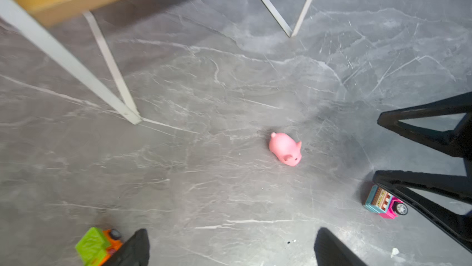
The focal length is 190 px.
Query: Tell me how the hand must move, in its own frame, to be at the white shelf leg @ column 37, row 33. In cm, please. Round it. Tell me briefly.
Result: 13 cm to the left, 9 cm up and 8 cm forward.
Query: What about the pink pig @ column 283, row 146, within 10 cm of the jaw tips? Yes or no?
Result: No.
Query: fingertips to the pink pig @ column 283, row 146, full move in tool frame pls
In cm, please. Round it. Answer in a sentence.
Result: Go 7 cm to the right, 4 cm down and 15 cm forward.
